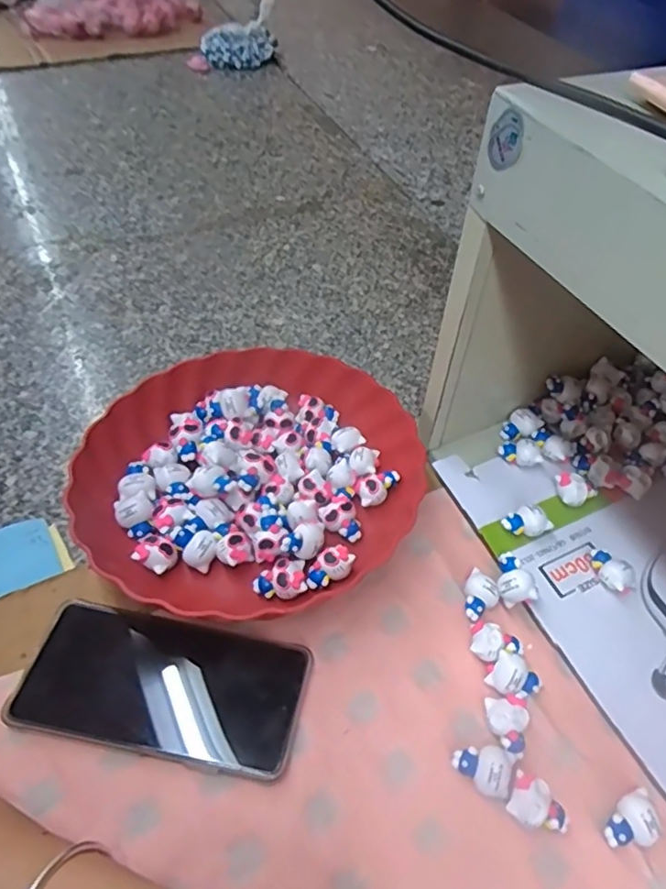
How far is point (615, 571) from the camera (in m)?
0.419
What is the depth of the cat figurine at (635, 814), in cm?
33.7
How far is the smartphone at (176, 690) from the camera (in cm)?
36.4
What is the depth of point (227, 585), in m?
0.429
